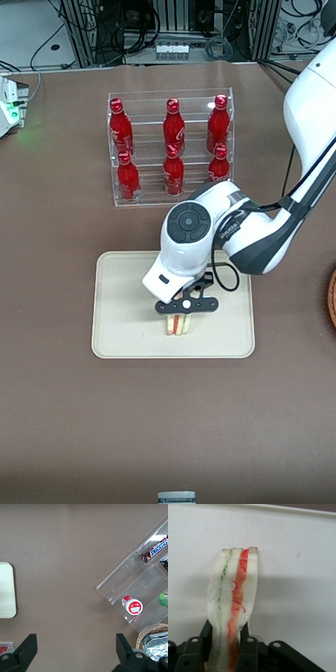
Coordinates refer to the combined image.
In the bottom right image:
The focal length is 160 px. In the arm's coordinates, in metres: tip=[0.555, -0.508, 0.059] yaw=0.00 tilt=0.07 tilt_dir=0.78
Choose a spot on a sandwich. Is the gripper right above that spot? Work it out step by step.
Sandwich: pixel (231, 596)
Spot straight below the gripper: (227, 627)
Error right in the picture ~ 0.005 m
Error up in the picture ~ 0.037 m
Picture right, in the arm's axes = (cos(yaw), sin(yaw)) = (cos(0.00), sin(0.00)) = (1.000, 0.000)
Picture up, in the arm's axes = (-sin(yaw), cos(yaw)) = (0.000, 1.000)
Move = error right * picture right + error up * picture up = 0.005 * (1.000, 0.000) + 0.037 * (0.000, 1.000) = (0.005, 0.037) m
Target = tip + move = (0.555, -0.508) + (0.005, 0.037) = (0.560, -0.471) m
Distance to move = sqrt(0.005**2 + 0.037**2) = 0.037 m
Lined up (within 0.02 m)? 0.037 >= 0.02, so no
